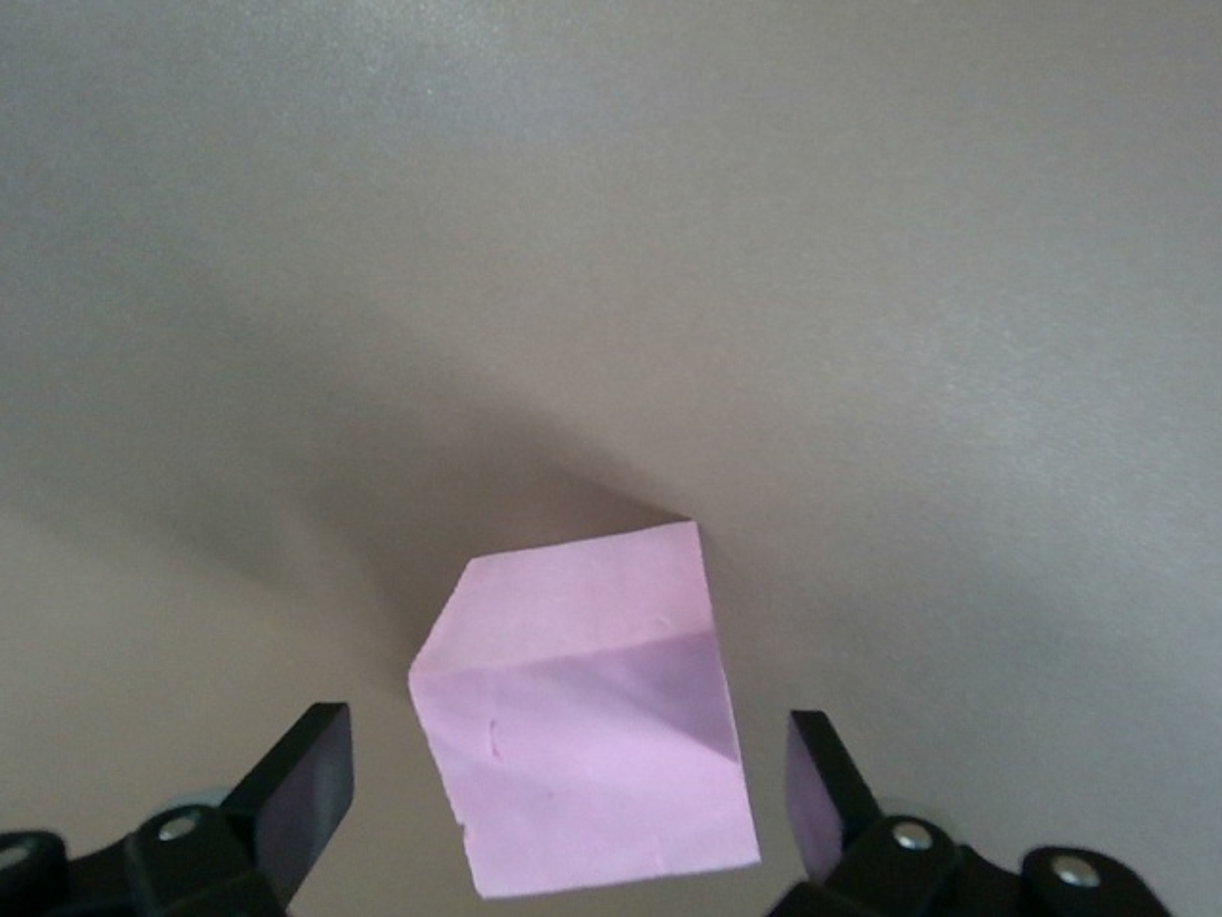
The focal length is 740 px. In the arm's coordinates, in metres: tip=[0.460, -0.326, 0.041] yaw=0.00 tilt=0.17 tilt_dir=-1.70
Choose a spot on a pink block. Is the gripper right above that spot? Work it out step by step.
Pink block: pixel (566, 679)
Spot straight below the gripper: (570, 746)
Gap right in the picture ~ 0.002 m
Gap up in the picture ~ 0.027 m
Picture right, in the arm's axes = (cos(yaw), sin(yaw)) = (cos(0.00), sin(0.00)) = (1.000, 0.000)
Picture up, in the arm's axes = (-sin(yaw), cos(yaw)) = (0.000, 1.000)
Move = gap right * picture right + gap up * picture up = 0.002 * (1.000, 0.000) + 0.027 * (0.000, 1.000) = (0.002, 0.027) m
Target = tip + move = (0.460, -0.326) + (0.002, 0.027) = (0.462, -0.299) m
Distance to move = sqrt(0.002**2 + 0.027**2) = 0.027 m
Lined up (within 0.02 m)? 0.027 >= 0.02, so no
